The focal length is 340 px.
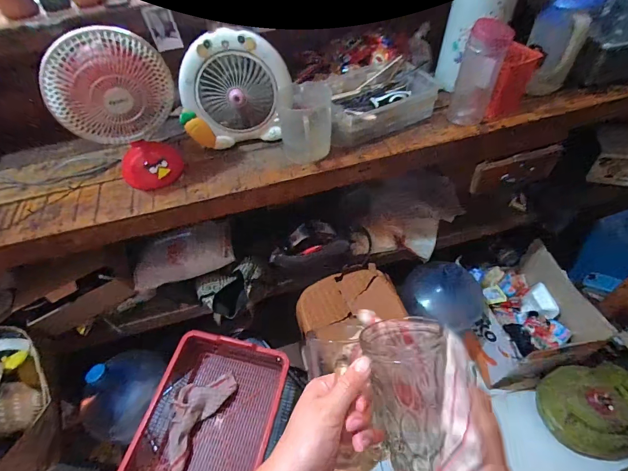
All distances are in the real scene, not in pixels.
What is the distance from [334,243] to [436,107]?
479 mm

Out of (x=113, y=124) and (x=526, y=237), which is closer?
(x=113, y=124)

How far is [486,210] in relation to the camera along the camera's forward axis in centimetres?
124.1

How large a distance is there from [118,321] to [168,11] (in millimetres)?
864

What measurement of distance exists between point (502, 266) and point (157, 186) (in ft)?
4.899

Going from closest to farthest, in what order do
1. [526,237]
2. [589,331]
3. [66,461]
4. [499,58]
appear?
[499,58] → [66,461] → [589,331] → [526,237]

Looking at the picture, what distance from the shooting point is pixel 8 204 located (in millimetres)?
797

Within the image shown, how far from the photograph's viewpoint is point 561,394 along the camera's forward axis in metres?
1.129

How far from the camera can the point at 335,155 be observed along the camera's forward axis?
0.841m

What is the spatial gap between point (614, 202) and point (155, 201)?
1594mm

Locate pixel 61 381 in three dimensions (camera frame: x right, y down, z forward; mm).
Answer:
(-745, 431, 1013)

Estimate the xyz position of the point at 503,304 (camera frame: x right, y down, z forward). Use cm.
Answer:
(76.2, 27.8, 137.9)

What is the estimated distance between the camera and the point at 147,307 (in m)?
1.083

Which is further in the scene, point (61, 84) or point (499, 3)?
point (499, 3)

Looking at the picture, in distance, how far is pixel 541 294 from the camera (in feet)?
4.347

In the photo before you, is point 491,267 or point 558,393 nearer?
point 558,393

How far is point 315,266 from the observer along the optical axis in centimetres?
105.3

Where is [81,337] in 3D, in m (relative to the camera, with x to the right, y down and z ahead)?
(-0.682, 0.300, 1.007)

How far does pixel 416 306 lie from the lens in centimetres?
118.5

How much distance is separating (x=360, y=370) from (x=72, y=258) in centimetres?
85.3

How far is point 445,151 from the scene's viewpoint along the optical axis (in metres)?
1.200

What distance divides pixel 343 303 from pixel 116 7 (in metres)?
0.895

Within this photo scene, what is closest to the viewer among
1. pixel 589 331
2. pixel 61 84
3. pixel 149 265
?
pixel 61 84
